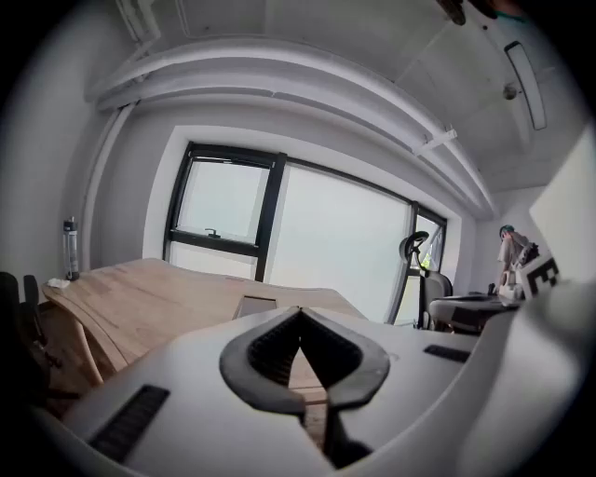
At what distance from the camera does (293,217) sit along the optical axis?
1.294 m

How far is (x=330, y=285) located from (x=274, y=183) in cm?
111.3

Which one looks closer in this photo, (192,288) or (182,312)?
(182,312)

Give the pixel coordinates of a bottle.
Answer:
[69,248]

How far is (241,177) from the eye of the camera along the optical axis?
46.68 inches

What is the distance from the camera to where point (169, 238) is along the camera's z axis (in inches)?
40.98

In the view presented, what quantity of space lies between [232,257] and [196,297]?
70.5 cm

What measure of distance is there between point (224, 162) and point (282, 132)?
0.599 meters

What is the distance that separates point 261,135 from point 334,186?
823mm

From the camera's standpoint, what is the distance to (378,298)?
4.850ft

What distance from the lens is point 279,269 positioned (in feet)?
4.230

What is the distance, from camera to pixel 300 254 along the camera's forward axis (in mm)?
1314

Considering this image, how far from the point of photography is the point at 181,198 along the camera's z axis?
1061mm

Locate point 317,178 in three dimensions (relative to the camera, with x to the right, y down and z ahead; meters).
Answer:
(0.194, -0.594, 1.316)

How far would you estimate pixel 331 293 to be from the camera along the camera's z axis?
0.868 meters

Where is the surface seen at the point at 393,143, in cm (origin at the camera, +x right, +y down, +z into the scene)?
(83.6, -83.5, 94.8)

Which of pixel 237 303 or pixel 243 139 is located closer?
pixel 237 303

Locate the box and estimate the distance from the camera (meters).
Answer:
(254,306), 0.410 meters

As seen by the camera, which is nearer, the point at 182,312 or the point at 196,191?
the point at 182,312
